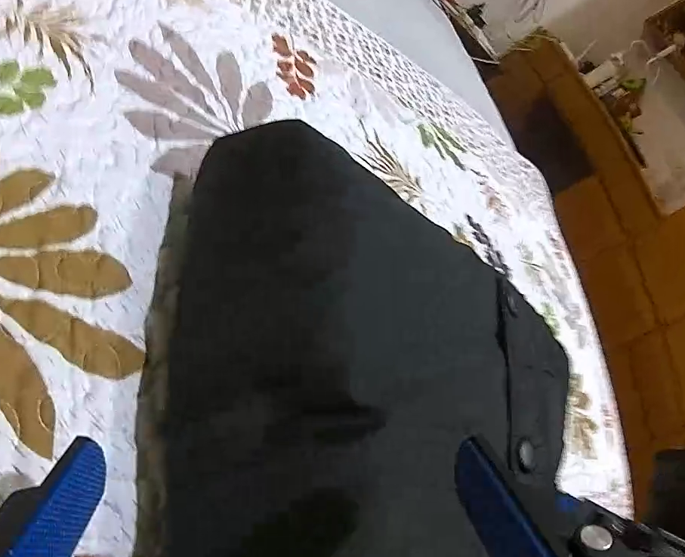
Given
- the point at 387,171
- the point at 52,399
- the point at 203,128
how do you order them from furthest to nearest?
1. the point at 387,171
2. the point at 203,128
3. the point at 52,399

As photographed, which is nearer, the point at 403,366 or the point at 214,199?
the point at 403,366

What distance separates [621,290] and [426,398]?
68.73 inches

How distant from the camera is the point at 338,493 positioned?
130mm

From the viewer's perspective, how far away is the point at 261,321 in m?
0.160

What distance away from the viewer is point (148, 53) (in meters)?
0.276

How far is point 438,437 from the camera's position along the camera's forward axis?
0.166 metres

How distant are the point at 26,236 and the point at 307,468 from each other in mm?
142

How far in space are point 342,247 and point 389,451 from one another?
78 millimetres

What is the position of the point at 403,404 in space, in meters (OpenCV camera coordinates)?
(0.023, 0.045, 0.161)

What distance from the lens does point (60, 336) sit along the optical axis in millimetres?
148

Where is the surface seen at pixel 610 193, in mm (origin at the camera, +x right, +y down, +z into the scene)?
(1126, -372, 1675)

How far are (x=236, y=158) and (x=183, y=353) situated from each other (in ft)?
0.319

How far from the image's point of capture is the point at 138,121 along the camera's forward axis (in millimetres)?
238

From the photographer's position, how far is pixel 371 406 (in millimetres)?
151

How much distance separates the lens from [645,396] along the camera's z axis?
4.537 ft

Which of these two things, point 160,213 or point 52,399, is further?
point 160,213

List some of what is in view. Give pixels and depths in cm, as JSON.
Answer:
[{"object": "black pants", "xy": [338, 397], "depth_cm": 14.7}]
